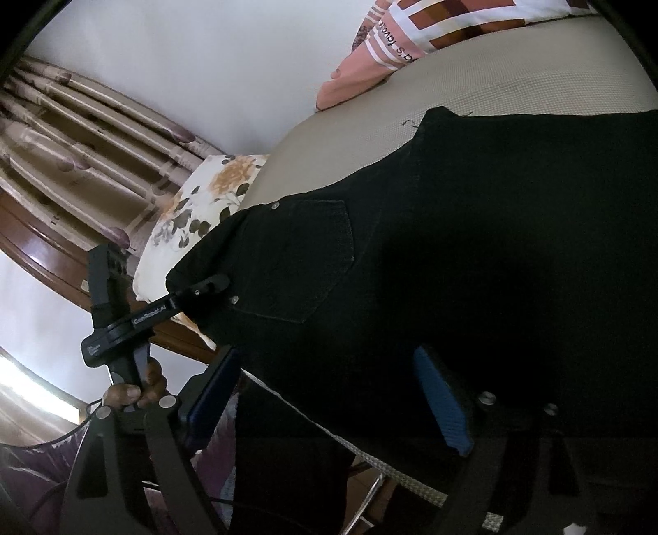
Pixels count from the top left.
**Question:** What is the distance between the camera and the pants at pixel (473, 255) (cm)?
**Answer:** 11.4 centimetres

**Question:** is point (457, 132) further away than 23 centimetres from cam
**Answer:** No

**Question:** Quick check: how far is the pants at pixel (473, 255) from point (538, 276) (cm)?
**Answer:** 3.7 centimetres

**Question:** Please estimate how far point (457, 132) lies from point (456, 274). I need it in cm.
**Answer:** 10.5 centimetres

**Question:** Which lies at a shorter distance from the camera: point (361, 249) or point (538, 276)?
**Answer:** Point (538, 276)

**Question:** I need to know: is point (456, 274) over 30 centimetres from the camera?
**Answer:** No

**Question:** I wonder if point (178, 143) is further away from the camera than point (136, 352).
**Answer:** Yes

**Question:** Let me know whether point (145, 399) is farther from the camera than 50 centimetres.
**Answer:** No

